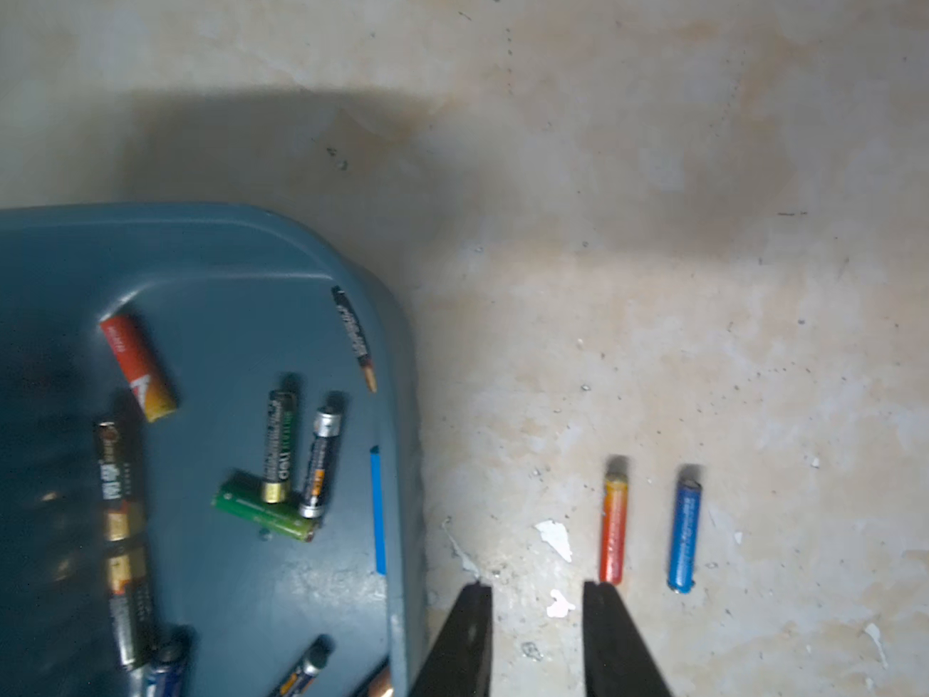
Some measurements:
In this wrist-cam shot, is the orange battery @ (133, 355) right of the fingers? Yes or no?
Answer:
No.
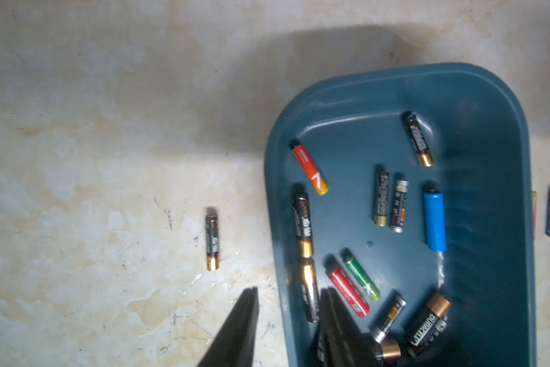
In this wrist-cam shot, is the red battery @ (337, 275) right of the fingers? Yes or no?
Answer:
Yes.
